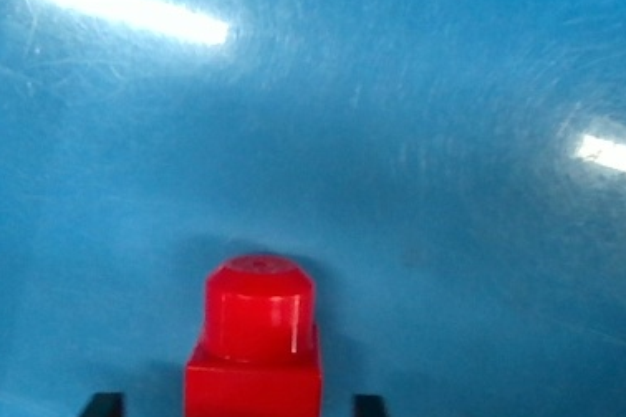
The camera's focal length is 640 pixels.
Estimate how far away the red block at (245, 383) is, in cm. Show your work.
Actual size: about 3.1 cm
Endpoints: (183, 379), (322, 388)
Apparent size = sqrt((322 - 183)^2 + (388 - 379)^2) = 139 px
Distance from the camera = focal length * actual size / apparent size = 640 * 3.1 / 139 = 14.3 cm
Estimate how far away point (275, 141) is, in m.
0.162
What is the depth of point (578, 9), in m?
0.153
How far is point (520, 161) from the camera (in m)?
0.161
